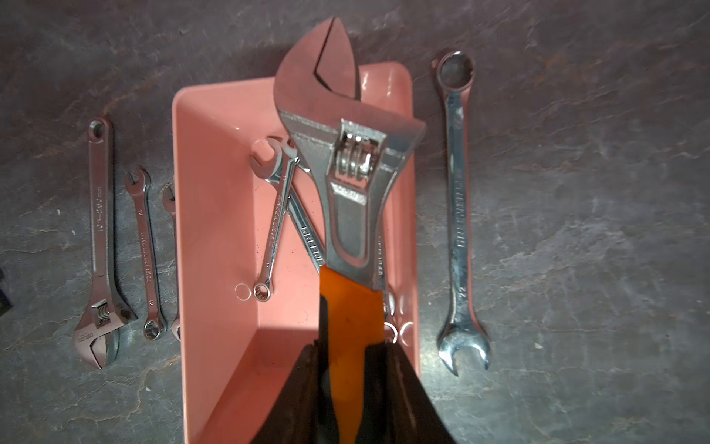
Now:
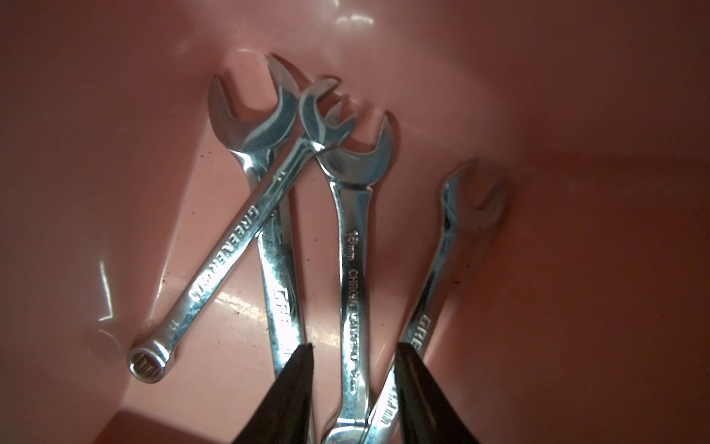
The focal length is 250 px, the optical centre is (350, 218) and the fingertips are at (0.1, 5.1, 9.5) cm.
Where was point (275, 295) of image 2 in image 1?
[303, 233]
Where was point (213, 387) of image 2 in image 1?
[294, 297]
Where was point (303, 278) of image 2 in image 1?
[313, 221]
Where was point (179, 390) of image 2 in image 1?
[280, 305]
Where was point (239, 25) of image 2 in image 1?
[252, 133]
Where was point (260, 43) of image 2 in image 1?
[261, 136]
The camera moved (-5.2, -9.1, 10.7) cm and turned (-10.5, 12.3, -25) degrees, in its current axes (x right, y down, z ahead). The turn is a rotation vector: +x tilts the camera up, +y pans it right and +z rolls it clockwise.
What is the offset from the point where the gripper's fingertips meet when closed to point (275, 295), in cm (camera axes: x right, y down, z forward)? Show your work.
In image 1: (303, 233)
Lens distortion: small
Corrected for the turn = (303, 233) rotated by (10.5, -12.3, 25) degrees = (253, 152)
Parallax in y = 152 - 295 = -143 px
Pixels from centre = 152 - 218 = -66 px
Depth = (focal length * move down - pixels from centre * move ahead) / parallax = (250 * (-9.1) - (-66) * 10.7) / (-143) = (-2275 - (-706.2)) / (-143) = -1568.8 / (-143) = 11.0 cm
Right of the camera ~ -3.3 cm
Down from the camera ~ 3.2 cm
From the fingertips = (right, down, depth) - fingertips = (-3.3, 3.2, 11.0) - (0.1, 5.1, 9.5) = (-3.4, -1.9, 1.5) cm
Between the fingers? no
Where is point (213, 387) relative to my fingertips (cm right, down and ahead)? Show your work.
In image 1: (294, 297)
Lens distortion: small
Corrected for the turn = (294, 297) rotated by (10.5, -12.3, 25) degrees = (218, 210)
Parallax in y = 210 - 387 = -177 px
Pixels from centre = 210 - 218 = -8 px
Depth = (focal length * move down - pixels from centre * move ahead) / parallax = (250 * (-9.1) - (-8) * 10.7) / (-177) = (-2275 - (-85.6)) / (-177) = -2189.4 / (-177) = 12.4 cm
Right of the camera ~ -6.8 cm
Down from the camera ~ 7.9 cm
From the fingertips = (right, down, depth) - fingertips = (-6.8, 7.9, 12.4) - (0.1, 5.1, 9.5) = (-6.9, 2.8, 2.9) cm
Between the fingers? no
